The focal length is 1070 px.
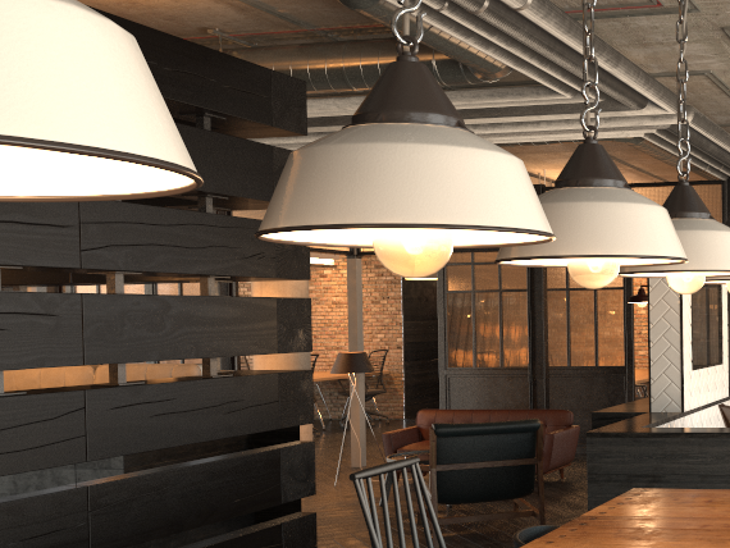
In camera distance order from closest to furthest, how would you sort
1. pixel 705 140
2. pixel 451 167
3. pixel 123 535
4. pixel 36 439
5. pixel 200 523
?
pixel 451 167
pixel 36 439
pixel 123 535
pixel 200 523
pixel 705 140

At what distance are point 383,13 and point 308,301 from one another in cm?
187

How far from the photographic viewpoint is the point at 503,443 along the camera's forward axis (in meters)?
7.18

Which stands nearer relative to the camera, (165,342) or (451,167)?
(451,167)

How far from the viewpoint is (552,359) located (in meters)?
11.5

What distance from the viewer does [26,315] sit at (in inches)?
187

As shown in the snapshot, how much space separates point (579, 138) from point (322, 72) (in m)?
1.99

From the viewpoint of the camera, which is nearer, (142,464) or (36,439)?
(36,439)

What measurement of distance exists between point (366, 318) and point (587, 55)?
49.2 ft

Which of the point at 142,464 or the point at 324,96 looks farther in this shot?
the point at 324,96

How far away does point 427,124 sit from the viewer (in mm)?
1374

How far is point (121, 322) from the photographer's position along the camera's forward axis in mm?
5133

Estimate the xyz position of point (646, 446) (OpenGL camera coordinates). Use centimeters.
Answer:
(143, -92, -563)

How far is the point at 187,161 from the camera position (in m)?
0.86

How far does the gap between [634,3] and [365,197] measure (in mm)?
4684

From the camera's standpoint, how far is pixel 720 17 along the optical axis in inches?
224

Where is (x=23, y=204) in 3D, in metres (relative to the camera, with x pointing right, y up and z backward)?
(-1.18, 0.25, -4.77)

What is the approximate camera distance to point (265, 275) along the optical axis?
594 centimetres

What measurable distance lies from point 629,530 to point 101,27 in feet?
8.95

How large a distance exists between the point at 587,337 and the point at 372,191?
1029 centimetres

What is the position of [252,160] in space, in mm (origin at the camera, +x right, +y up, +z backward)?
(-502, 554, -5902)

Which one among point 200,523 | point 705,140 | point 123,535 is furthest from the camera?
point 705,140

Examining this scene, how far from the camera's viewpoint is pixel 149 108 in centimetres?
83
